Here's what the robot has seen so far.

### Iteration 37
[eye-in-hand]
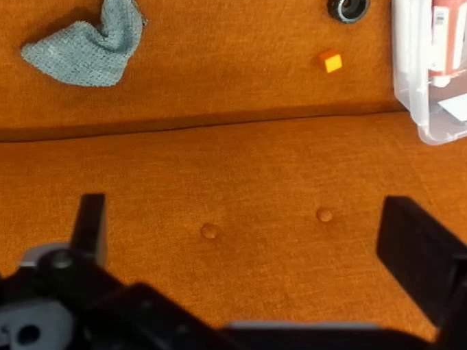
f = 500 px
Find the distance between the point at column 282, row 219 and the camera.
0.739 m.

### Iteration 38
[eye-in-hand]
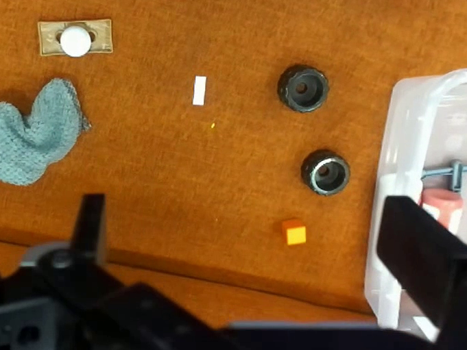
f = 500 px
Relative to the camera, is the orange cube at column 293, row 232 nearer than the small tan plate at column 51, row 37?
No.
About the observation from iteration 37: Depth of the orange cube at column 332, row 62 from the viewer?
0.889 m.
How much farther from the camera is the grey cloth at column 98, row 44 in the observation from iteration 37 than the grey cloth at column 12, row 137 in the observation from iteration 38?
0.132 m.
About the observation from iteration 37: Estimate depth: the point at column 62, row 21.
0.717 m.
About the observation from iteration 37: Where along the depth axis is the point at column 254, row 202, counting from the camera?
0.756 m.
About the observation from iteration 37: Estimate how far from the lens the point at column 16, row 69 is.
0.733 m.
